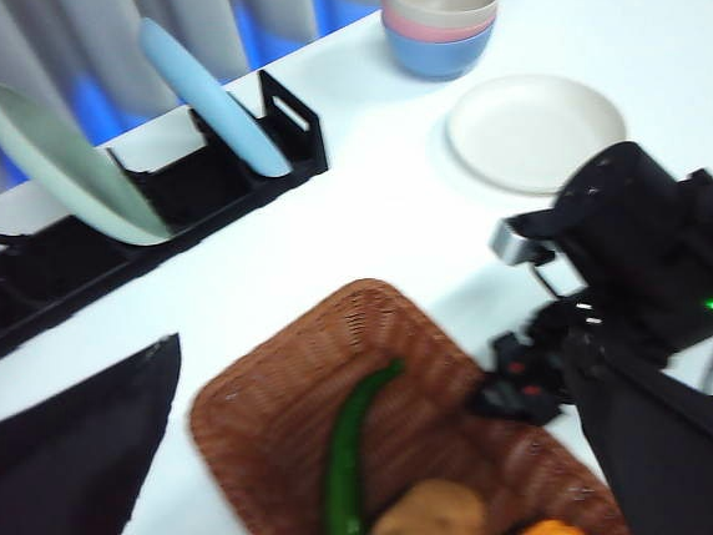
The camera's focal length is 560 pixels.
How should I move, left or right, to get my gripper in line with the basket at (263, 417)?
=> Left
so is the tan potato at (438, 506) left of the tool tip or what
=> No
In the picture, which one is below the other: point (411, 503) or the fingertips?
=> Point (411, 503)
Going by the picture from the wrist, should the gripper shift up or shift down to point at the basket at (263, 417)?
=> Down
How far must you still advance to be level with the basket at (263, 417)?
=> 26.4 cm
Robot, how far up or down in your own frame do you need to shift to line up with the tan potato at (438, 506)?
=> Down 21.2 cm
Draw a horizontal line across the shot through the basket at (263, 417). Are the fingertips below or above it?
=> Above
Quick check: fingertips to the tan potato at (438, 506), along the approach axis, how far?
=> 16.0 cm
